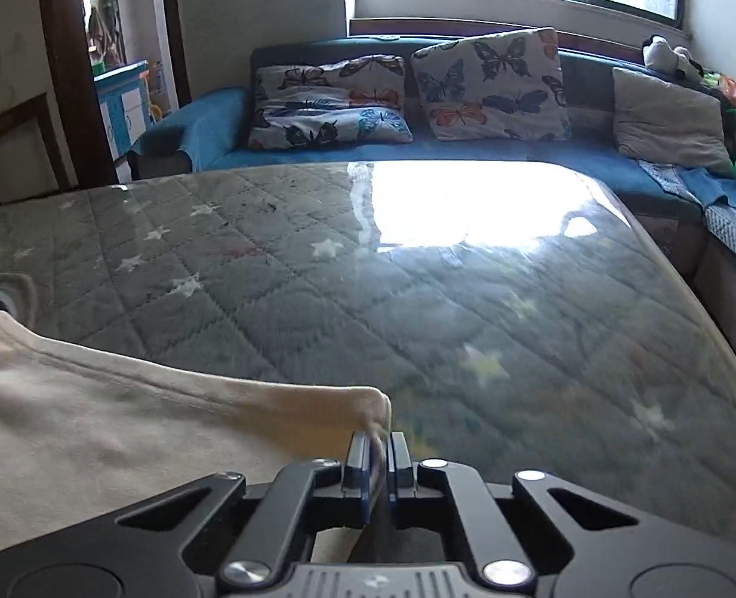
[request] The table cover at 496,311 — depth?
[a] 24 cm [b] 47 cm
[reply] a
[request] Which sits further from the lens, the point at 373,16 or the garment at 79,436?
[a] the garment at 79,436 [b] the point at 373,16
[reply] b
[request] Assess if the point at 590,51 is at a larger distance from the camera than the point at 572,436.
[a] No [b] Yes
[reply] b
[request] Estimate the distance from the camera to the point at 668,157.
[a] 595 cm [b] 1218 cm [c] 142 cm [d] 291 cm
[reply] c
[request] Which is at less depth: the point at 285,324 or the point at 117,475?
[a] the point at 285,324 [b] the point at 117,475
[reply] b
